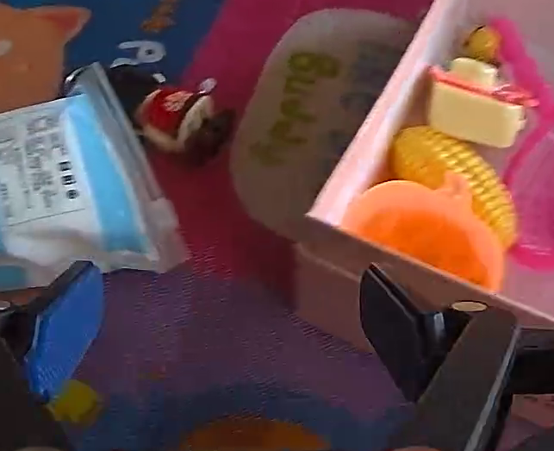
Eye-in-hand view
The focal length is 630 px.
> Guess how far the spot at pixel x=152, y=30 is from the lens. [cm] Format: JSON
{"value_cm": 33}
> Given the spot at pixel x=283, y=245 and the spot at pixel x=347, y=109, return the one farther from the camera. Format: JSON
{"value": "spot at pixel x=347, y=109"}
> How far does the spot at pixel x=536, y=343 lie from the point of view of this shot? [cm] Format: JSON
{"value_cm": 9}
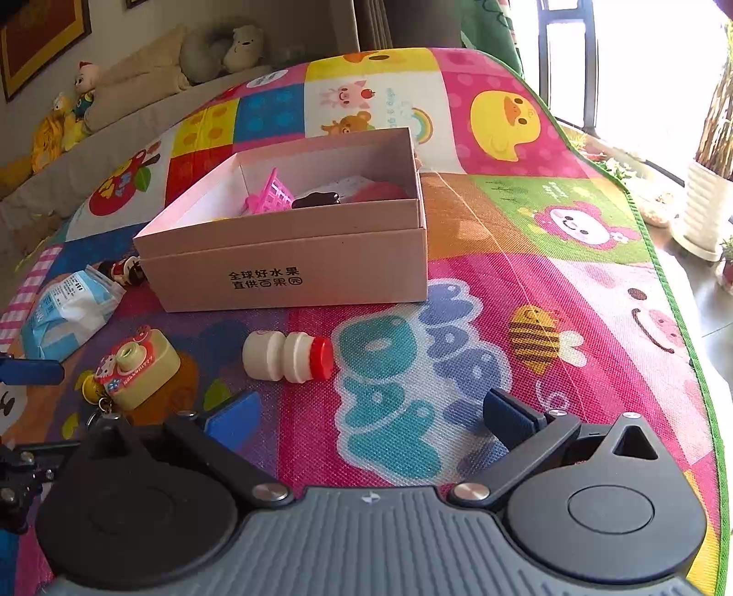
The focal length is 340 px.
> Guess how far the spot at pixel x=511, y=206 is from the lens. [cm] Format: JSON
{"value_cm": 34}
> Given the spot at pixel x=361, y=290 and the spot at pixel x=550, y=377, return the one farther from the camera. Format: JSON
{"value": "spot at pixel x=361, y=290"}
> How far does the spot at pixel x=160, y=274 lie from the point of view of this shot? [cm] Format: JSON
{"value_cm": 21}
